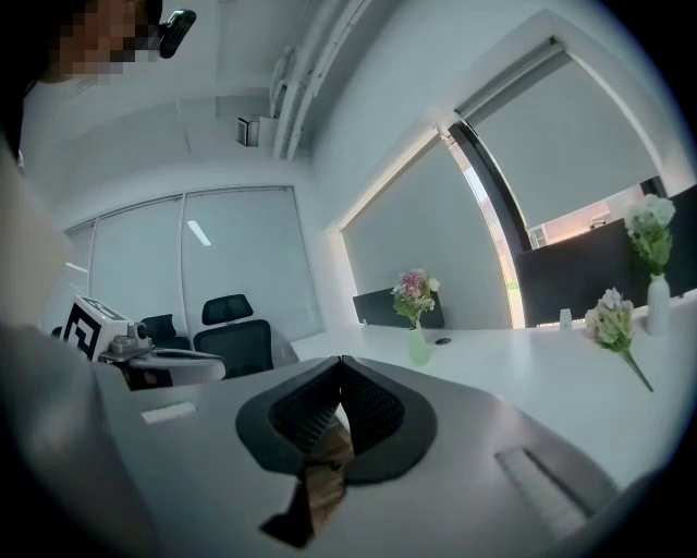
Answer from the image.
<question>I want to know how far the point at [462, 168] is from the camera. Report lengths in cm. Roughly is fine. Number only.</question>
<answer>60</answer>
<question>How far from the camera would you say the point at [268, 251] is? Report lengths in cm. Roughly is fine. Number only.</question>
<answer>142</answer>
<question>Say the depth of the point at [474, 377]. Report lengths in cm. Roughly is fine. Number only.</question>
<answer>31</answer>
